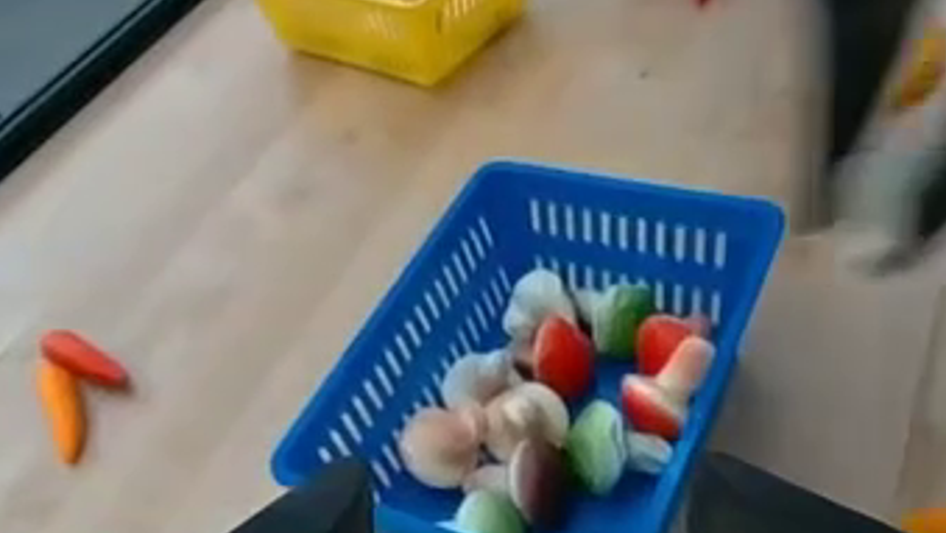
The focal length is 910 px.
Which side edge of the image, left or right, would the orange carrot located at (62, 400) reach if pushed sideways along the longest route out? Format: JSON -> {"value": "right"}
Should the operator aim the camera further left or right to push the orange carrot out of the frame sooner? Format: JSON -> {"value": "right"}
